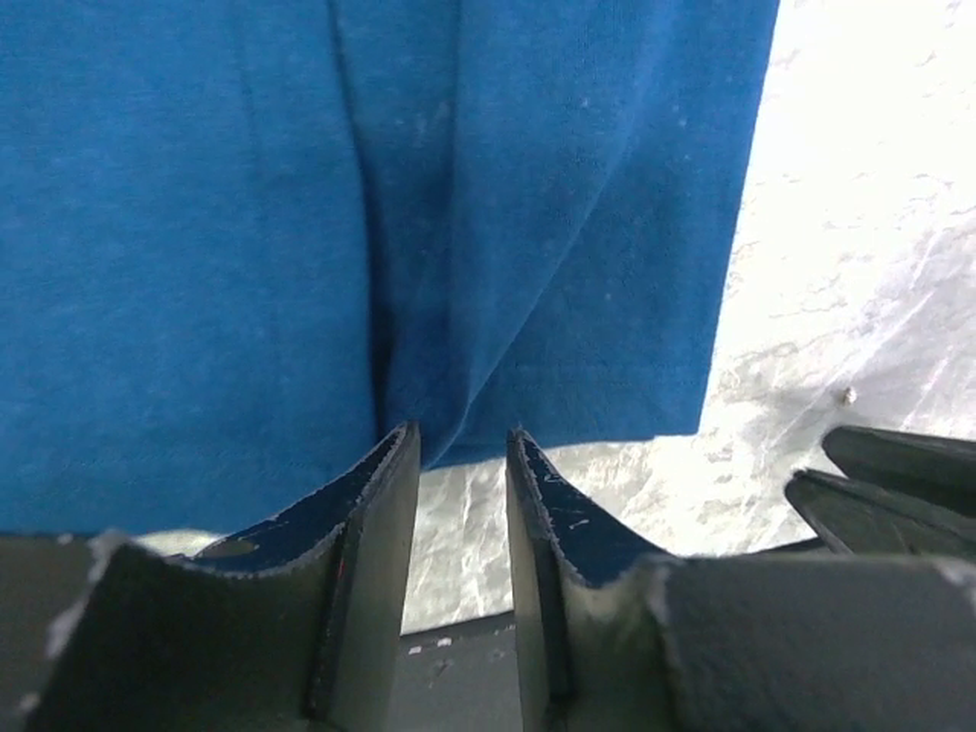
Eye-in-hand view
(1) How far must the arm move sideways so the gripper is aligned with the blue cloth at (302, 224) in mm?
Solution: 39 millimetres left
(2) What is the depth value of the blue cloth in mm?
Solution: 144 millimetres
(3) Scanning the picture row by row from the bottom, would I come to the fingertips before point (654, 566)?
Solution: no
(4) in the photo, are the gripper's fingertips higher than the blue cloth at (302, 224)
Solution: no
